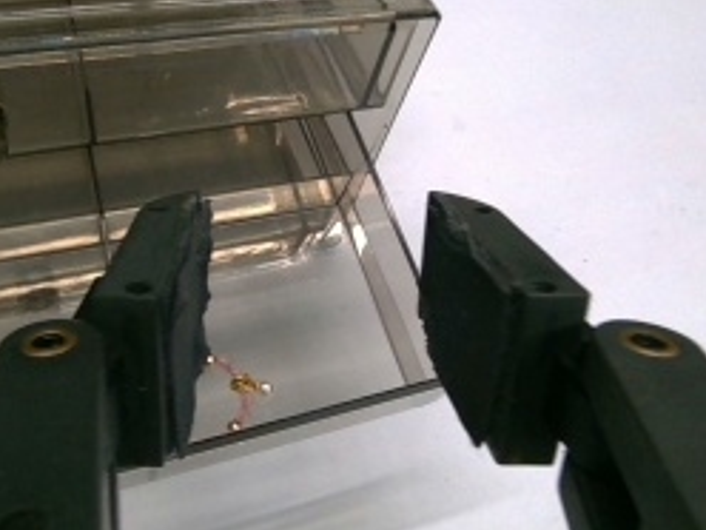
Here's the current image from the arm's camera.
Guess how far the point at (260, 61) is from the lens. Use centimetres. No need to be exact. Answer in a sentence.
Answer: The distance from the camera to the point at (260, 61) is 14 centimetres.
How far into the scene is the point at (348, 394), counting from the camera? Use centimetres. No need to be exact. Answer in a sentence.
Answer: The z-distance from the camera to the point at (348, 394) is 20 centimetres.
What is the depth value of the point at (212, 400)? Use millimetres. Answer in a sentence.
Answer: The distance from the camera to the point at (212, 400) is 188 millimetres.
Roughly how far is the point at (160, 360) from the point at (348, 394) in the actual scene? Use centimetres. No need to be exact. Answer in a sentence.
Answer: The actual distance between the point at (160, 360) and the point at (348, 394) is close to 13 centimetres.
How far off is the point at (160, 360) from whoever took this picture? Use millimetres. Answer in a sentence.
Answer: The point at (160, 360) appears at a camera distance of 77 millimetres.
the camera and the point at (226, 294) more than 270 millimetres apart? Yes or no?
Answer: no
